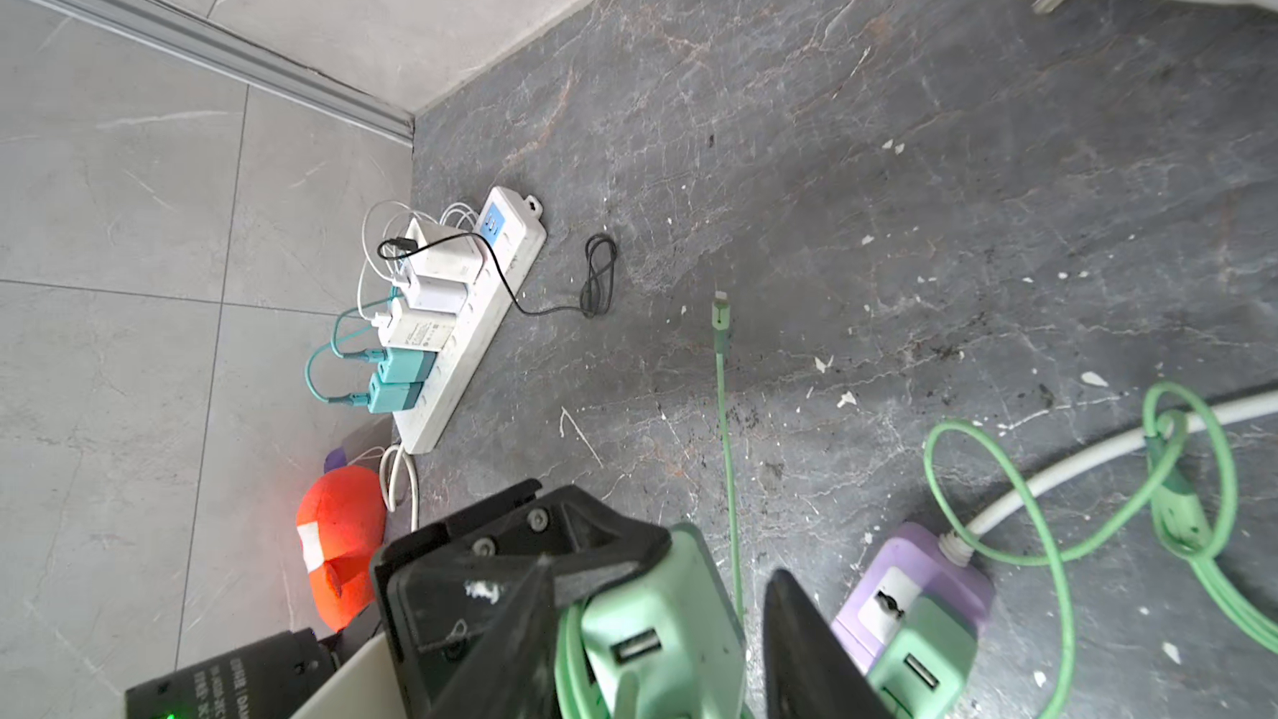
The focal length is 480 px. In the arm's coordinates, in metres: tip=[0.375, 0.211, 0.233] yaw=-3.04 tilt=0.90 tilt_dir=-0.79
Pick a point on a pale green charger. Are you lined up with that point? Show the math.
Pale green charger: pixel (656, 613)
Spot straight below the gripper: (905, 472)
Offset right in the picture ~ -0.011 m
Offset up in the picture ~ -0.011 m
Picture right, in the arm's axes = (cos(yaw), sin(yaw)) = (cos(-3.04), sin(-3.04)) = (-0.995, -0.101)
Picture up, in the arm's axes = (-sin(yaw), cos(yaw)) = (0.101, -0.995)
Move = offset right * picture right + offset up * picture up = -0.011 * (-0.995, -0.101) + (-0.011) * (0.101, -0.995) = (0.010, 0.012) m
New position = tip + move = (0.375, 0.211) + (0.010, 0.012) = (0.385, 0.223) m
Length of the move = sqrt(0.010**2 + 0.012**2) = 0.016 m
Lined up (within 0.02 m)? 0.016 < 0.02, so yes
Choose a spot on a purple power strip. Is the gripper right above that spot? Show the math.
Purple power strip: pixel (911, 576)
Spot straight below the gripper: (905, 472)
Offset right in the picture ~ 0.005 m
Offset up in the picture ~ -0.043 m
Picture right, in the arm's axes = (cos(yaw), sin(yaw)) = (cos(-3.04), sin(-3.04)) = (-0.995, -0.101)
Picture up, in the arm's axes = (-sin(yaw), cos(yaw)) = (0.101, -0.995)
Move = offset right * picture right + offset up * picture up = 0.005 * (-0.995, -0.101) + (-0.043) * (0.101, -0.995) = (-0.009, 0.042) m
New position = tip + move = (0.375, 0.211) + (-0.009, 0.042) = (0.366, 0.253) m
Length of the move = sqrt((-0.009)**2 + 0.042**2) = 0.043 m
Lined up (within 0.02 m)? 0.043 >= 0.02, so no
